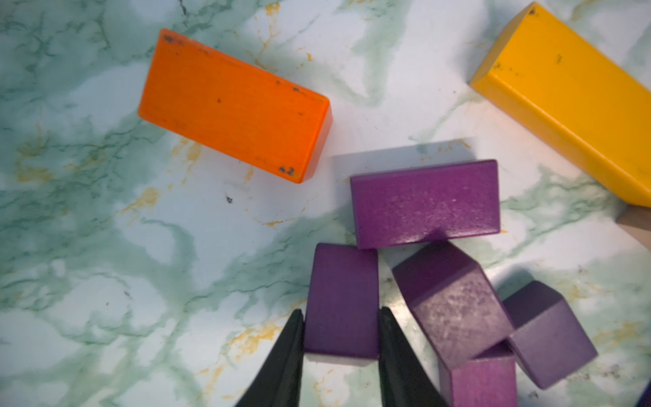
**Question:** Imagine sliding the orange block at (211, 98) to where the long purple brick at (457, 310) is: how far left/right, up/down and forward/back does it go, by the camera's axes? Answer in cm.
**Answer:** right 8.5 cm / down 6.9 cm / forward 0.7 cm

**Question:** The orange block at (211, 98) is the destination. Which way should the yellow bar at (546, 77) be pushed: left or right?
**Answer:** left

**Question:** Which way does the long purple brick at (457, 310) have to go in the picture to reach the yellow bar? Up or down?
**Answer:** up

